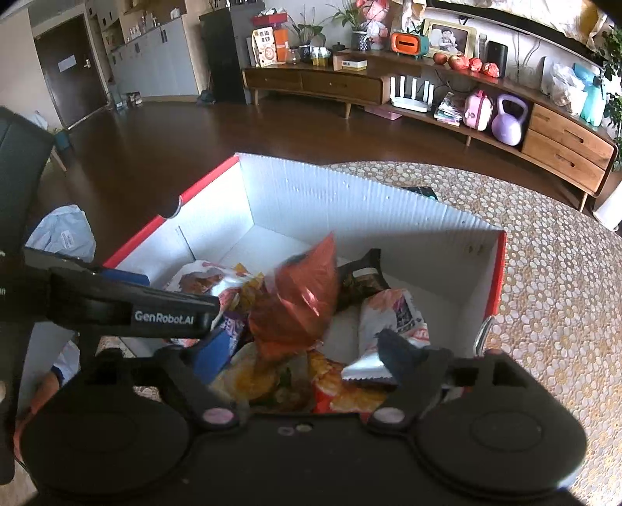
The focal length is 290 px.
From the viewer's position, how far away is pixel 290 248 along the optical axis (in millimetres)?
339

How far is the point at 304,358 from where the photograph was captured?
20.9cm

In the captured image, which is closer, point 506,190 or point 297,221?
point 297,221

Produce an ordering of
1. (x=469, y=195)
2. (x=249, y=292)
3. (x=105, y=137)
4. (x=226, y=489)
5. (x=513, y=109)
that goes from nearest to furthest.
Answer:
(x=226, y=489), (x=249, y=292), (x=469, y=195), (x=513, y=109), (x=105, y=137)

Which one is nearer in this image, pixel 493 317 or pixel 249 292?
pixel 493 317

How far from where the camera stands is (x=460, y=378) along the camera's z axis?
0.076 metres

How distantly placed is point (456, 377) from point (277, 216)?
0.288 metres

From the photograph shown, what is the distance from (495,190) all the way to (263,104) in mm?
2185

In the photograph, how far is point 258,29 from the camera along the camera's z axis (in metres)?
1.580

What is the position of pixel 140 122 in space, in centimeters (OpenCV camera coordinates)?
(-176.2, -152.5, 246.5)

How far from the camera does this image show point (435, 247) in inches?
9.52

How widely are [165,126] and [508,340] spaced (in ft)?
9.057

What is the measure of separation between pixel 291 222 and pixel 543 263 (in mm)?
339

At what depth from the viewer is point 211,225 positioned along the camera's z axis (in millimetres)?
305

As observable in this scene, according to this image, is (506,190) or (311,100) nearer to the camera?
(506,190)

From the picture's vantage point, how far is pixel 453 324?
25.3cm

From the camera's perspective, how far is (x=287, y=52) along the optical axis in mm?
1737

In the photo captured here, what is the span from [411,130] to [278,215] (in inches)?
64.02

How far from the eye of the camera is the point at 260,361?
0.711 feet

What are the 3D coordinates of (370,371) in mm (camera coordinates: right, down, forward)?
(38, 62, 158)

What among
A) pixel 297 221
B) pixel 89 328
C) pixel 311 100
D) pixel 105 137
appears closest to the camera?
pixel 89 328

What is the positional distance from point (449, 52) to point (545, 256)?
1541 millimetres

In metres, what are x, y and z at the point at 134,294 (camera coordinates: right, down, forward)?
(-0.072, 0.012, 0.107)
